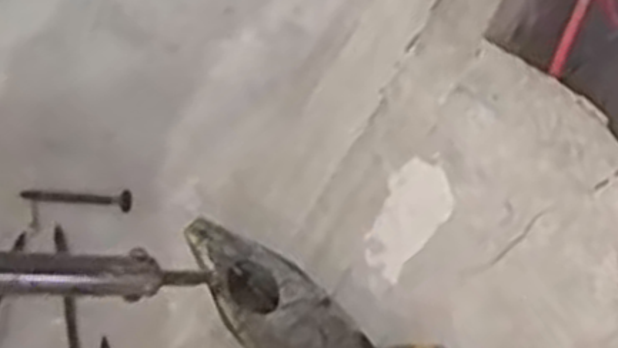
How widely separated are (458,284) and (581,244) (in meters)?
0.04

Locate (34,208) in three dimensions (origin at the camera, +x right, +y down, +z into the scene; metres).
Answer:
(-0.085, 0.011, 0.347)

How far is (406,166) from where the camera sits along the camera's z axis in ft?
1.09

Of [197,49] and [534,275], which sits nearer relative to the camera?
[534,275]

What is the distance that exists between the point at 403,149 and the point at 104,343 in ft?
0.35

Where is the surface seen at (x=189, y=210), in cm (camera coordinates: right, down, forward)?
(-3.7, 1.1, 34.1)

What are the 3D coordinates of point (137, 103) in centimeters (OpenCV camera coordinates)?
(-5.5, -2.3, 35.8)

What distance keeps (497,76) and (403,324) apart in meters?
0.09

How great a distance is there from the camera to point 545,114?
331 mm

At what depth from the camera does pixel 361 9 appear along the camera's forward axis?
0.36 meters

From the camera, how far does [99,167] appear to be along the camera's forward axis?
13.86 inches

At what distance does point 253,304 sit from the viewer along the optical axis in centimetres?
31.0

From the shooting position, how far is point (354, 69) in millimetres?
349

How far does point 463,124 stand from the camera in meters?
0.33

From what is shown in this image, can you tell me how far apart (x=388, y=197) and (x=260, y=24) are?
7.5cm

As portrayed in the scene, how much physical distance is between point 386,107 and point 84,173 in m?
0.10

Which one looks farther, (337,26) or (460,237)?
(337,26)

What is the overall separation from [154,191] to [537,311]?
4.91 inches

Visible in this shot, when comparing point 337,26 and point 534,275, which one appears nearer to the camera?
point 534,275

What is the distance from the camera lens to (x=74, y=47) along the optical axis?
36.9 cm

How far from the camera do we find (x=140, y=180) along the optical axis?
0.35 metres
